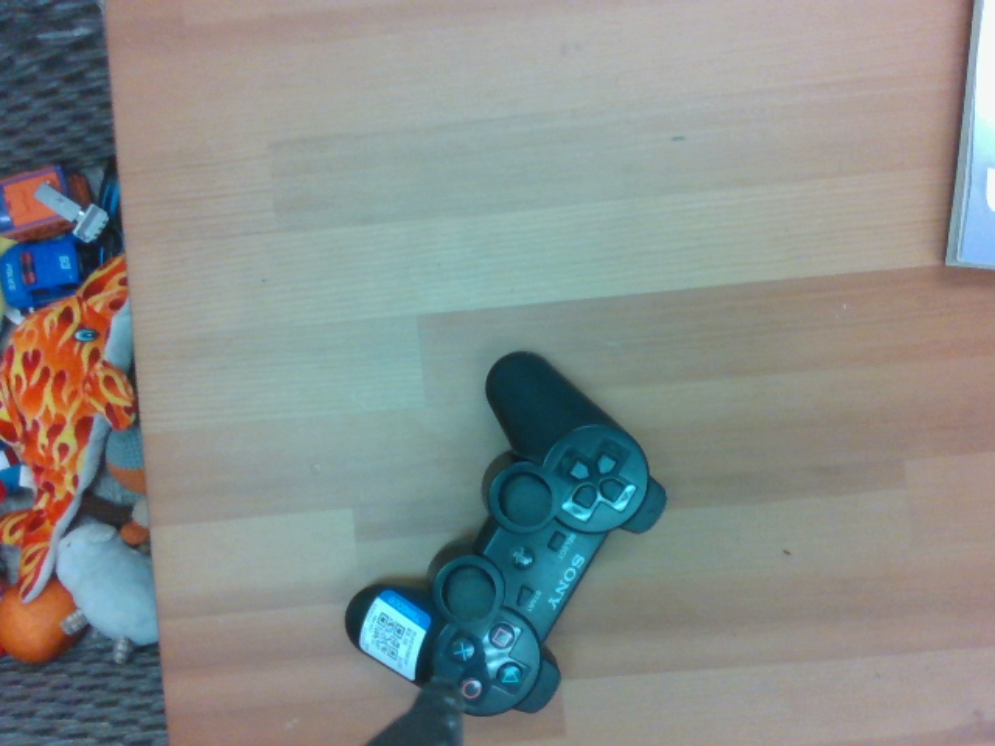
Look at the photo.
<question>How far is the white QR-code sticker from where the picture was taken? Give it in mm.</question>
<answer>381 millimetres</answer>
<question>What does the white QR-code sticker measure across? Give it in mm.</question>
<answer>26 millimetres</answer>
